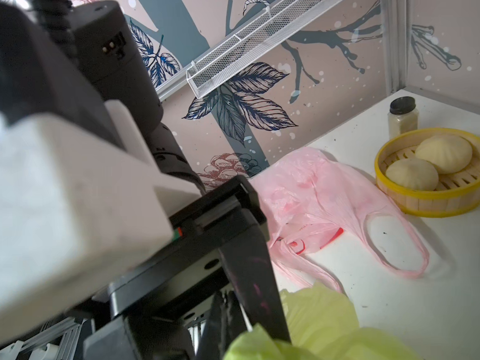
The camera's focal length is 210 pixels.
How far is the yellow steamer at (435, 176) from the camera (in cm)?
39.7
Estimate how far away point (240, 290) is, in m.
0.09
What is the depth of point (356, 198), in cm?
46.4
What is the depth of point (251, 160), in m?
0.76
